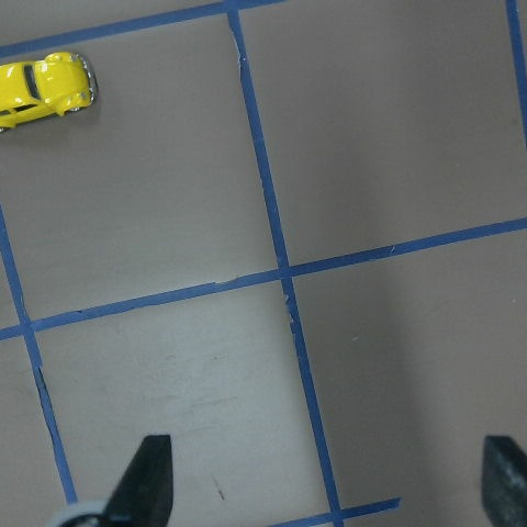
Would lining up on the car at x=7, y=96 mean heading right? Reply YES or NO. NO
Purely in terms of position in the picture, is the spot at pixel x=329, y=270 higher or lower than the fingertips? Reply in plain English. In the picture, the spot at pixel x=329, y=270 appears higher than the fingertips.
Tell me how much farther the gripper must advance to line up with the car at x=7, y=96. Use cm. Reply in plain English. Moving straight along its axis, the tool tip reaches the level of the car at x=7, y=96 after 26.8 centimeters.
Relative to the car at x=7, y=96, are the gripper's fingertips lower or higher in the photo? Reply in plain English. In the photo, the gripper's fingertips appear lower than the car at x=7, y=96.
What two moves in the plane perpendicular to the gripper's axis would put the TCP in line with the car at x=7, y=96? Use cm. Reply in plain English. To line the gripper up with the car at x=7, y=96 in its own frame, it should move 23.7 centimeters left and 16.7 centimeters up.
